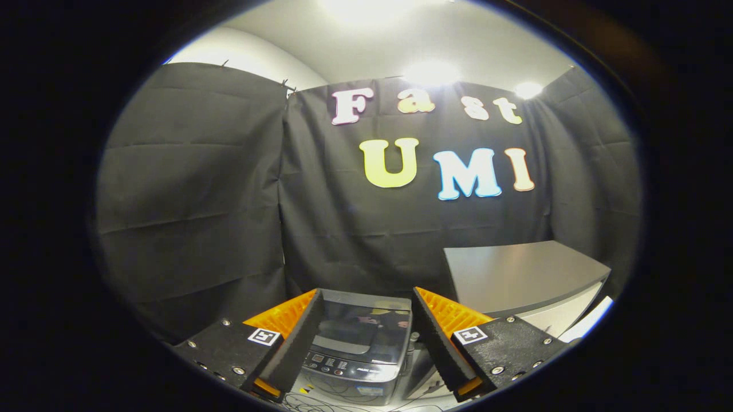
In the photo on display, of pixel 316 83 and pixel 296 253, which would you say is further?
pixel 316 83

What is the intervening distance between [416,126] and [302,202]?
0.84m

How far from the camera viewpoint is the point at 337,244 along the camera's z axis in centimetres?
96.9

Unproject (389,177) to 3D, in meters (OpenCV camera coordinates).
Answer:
(0.091, -0.221, 0.990)

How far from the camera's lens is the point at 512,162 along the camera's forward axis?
84.9 centimetres

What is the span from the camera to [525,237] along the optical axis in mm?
823

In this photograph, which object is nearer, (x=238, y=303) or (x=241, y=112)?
(x=238, y=303)

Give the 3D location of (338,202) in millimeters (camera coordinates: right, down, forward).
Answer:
(-183, -64, 981)

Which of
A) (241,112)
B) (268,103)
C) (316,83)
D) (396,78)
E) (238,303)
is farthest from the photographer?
(316,83)

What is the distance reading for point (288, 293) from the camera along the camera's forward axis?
87.1 centimetres

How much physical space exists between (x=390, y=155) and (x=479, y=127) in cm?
60.7

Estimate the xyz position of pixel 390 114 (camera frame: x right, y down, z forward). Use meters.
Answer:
(0.110, -0.716, 1.023)

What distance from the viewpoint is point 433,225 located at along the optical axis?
0.94m

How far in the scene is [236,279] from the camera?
641 mm

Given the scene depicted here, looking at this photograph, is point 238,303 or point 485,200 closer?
point 238,303

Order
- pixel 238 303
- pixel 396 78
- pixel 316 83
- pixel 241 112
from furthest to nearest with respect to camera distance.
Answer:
pixel 316 83
pixel 396 78
pixel 241 112
pixel 238 303

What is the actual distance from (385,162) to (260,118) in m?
0.84

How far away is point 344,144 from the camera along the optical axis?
101.1 cm

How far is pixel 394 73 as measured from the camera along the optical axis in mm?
1993

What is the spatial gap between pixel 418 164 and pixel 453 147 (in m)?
0.24

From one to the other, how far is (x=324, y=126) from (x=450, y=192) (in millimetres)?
865

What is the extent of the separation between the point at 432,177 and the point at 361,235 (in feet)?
1.71

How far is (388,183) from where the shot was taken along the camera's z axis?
0.99 metres
